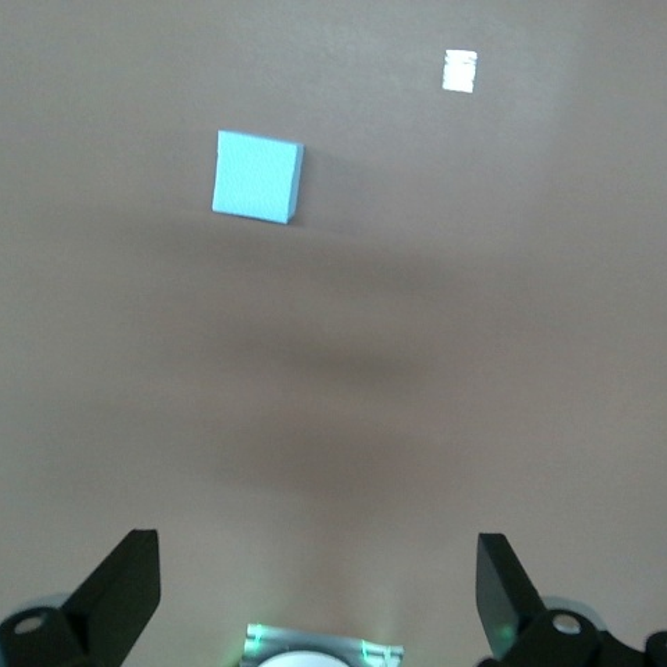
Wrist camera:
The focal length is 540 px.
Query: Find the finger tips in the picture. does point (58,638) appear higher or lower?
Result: lower
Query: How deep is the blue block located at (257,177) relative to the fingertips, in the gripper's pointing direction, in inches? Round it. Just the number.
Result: 10
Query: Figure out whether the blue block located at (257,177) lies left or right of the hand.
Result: left
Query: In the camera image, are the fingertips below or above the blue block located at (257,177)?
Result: below
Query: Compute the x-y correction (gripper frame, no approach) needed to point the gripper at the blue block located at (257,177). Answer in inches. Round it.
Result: left: 3, up: 6
